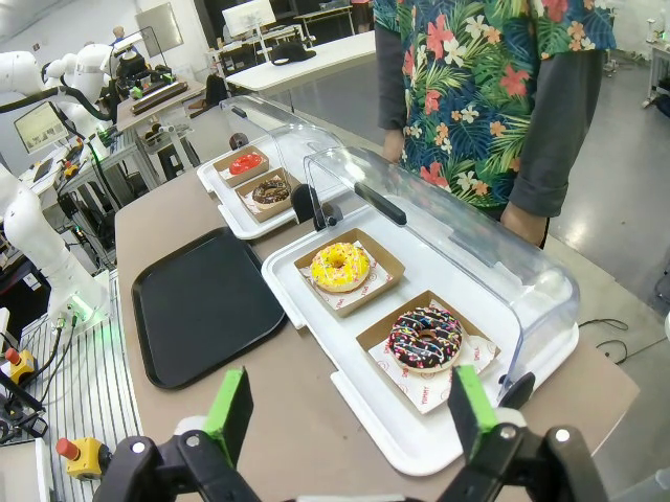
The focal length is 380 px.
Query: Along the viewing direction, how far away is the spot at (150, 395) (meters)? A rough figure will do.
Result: About 0.52 meters from the camera.
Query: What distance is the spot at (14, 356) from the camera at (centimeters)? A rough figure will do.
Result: 66 centimeters, roughly.
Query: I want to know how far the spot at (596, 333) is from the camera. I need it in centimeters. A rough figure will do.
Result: Roughly 115 centimeters from the viewpoint.
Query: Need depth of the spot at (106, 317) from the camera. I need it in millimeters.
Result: 792 millimeters.
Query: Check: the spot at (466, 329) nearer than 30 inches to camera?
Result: yes
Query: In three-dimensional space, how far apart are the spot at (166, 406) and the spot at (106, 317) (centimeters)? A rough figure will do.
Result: The distance is about 42 centimeters.
